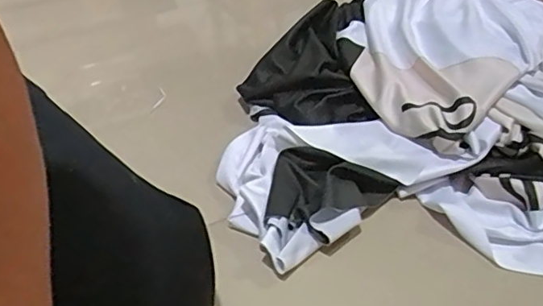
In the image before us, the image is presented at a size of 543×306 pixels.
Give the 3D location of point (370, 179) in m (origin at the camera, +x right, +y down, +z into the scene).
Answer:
(0.102, 0.028, 0.559)

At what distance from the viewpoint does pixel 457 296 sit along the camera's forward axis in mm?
467

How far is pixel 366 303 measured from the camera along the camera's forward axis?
0.48 m

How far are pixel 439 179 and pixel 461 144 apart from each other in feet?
0.14

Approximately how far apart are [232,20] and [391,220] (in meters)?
1.10

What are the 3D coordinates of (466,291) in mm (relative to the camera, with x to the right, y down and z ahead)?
(170, 121, 467)

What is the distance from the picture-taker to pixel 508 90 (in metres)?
0.56

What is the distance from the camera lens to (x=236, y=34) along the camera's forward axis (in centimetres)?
152.0

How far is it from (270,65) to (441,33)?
0.751 feet

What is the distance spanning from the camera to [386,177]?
0.56 metres

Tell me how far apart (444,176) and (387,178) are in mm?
58

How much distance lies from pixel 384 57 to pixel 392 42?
0.05 meters

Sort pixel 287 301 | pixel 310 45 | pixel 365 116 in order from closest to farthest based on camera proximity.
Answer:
pixel 287 301 < pixel 365 116 < pixel 310 45

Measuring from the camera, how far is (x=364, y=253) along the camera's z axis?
1.723ft

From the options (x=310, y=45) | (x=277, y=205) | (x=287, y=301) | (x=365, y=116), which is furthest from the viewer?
(x=310, y=45)

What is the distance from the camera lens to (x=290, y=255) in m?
0.49

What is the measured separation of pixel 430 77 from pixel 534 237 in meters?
0.21

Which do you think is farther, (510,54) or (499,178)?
(510,54)

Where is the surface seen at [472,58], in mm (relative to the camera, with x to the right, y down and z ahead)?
(224, -105, 594)

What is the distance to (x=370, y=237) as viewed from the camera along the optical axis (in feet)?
1.77

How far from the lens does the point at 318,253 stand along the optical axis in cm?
52.3

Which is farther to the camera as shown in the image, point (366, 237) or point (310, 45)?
point (310, 45)
